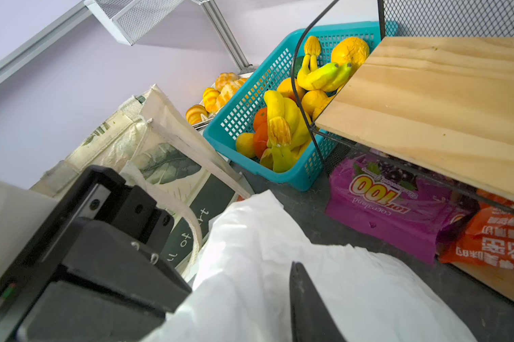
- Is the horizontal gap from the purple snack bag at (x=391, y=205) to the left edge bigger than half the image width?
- yes
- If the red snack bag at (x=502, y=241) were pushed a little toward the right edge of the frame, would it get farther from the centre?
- yes
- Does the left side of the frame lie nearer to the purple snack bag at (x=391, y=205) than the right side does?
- no
